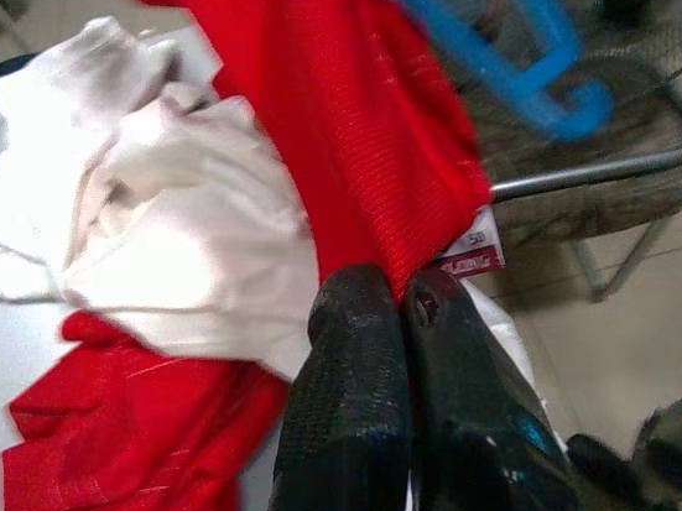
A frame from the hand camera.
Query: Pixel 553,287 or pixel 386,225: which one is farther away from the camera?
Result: That's pixel 553,287.
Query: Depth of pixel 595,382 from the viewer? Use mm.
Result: Maybe 906 millimeters.
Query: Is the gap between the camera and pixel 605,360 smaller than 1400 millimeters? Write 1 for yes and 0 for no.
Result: 1
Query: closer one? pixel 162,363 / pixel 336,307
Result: Pixel 336,307 is closest.
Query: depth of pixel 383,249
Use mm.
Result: Approximately 92 millimeters.
